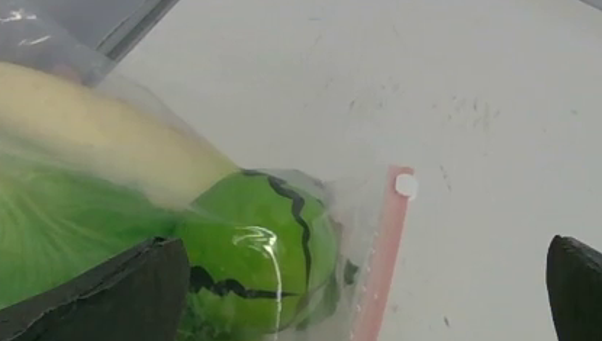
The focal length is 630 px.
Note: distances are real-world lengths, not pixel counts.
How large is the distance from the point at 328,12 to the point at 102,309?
0.50 m

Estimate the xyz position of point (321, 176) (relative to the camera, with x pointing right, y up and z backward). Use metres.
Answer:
(0.011, -0.006, -0.465)

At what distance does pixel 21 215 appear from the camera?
0.30 m

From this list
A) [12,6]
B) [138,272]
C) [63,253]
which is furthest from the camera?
[12,6]

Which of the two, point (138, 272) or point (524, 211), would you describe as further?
point (524, 211)

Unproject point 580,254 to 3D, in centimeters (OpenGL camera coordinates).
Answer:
(5.6, -1.7, -12.4)

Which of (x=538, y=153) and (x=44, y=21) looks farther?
(x=538, y=153)

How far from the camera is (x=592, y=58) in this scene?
0.61 m

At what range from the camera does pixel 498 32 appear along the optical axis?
0.60m

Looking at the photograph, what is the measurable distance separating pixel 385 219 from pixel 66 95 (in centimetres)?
22.3

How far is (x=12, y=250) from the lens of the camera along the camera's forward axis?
29.0 centimetres

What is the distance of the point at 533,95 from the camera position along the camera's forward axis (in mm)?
558

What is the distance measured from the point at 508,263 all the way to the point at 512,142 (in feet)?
0.39

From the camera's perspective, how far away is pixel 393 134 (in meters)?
0.50

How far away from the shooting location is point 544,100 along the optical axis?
21.87 inches

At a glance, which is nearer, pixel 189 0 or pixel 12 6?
pixel 12 6

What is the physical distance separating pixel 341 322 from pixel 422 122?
0.19 metres

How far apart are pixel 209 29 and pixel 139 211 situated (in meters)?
0.25

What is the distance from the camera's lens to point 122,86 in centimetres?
49.0

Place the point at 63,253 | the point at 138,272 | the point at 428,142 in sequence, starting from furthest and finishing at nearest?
1. the point at 428,142
2. the point at 63,253
3. the point at 138,272

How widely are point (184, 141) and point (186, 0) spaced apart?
0.656 feet

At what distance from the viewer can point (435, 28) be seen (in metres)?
0.59

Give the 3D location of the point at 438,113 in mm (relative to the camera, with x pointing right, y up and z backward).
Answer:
(111, 45, -522)
